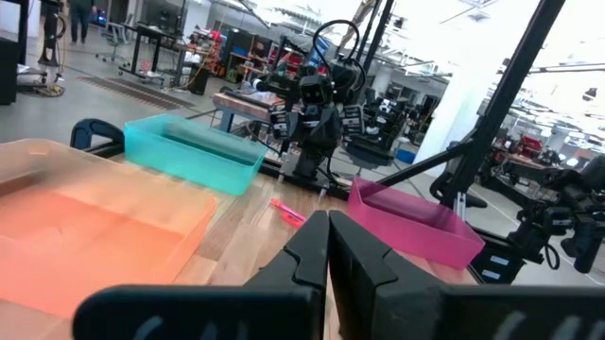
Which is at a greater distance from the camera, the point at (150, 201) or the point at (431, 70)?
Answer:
The point at (431, 70)
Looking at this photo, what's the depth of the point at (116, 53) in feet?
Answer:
15.4 feet
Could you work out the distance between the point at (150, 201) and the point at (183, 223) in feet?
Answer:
0.2 feet
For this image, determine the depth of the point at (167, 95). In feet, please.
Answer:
15.8 feet
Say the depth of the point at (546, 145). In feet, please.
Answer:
14.0 feet
